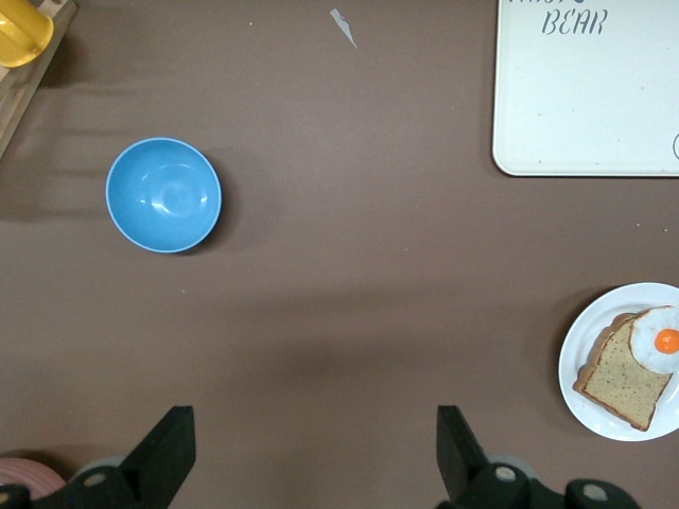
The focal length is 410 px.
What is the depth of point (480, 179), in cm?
54.0
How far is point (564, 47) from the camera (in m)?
0.52
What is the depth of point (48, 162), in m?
0.52
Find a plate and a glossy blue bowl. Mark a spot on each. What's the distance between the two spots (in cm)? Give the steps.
Plate: pixel (634, 297), depth ≈ 54.3 cm
Glossy blue bowl: pixel (163, 191), depth ≈ 51.7 cm
Offset across the image ≈ 63.0 cm
Depth offset = 54.3 − 51.7 = 2.6 cm
Total distance = √(offset across the image² + depth offset²) = √(63.0² + 2.6²) = 63.1 cm
